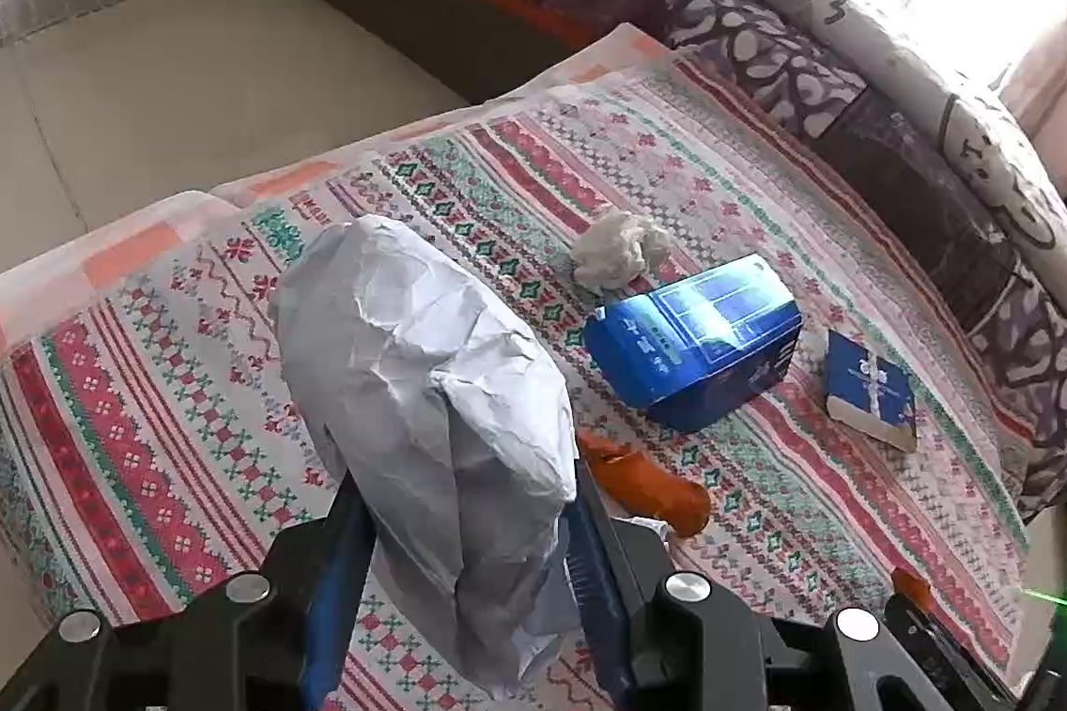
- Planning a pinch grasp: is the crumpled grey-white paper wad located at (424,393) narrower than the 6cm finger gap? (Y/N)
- Y.
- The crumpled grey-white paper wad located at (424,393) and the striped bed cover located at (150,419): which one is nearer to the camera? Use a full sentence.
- Of the crumpled grey-white paper wad located at (424,393) and the striped bed cover located at (150,419), the one in front from the camera's view is the crumpled grey-white paper wad.
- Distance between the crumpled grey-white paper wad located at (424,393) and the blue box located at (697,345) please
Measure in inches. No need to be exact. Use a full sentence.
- In the real scene, the crumpled grey-white paper wad located at (424,393) and the blue box located at (697,345) are separated by 9in, point to point.
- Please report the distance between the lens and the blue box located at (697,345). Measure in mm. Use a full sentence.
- The camera is separated from the blue box located at (697,345) by 280mm.
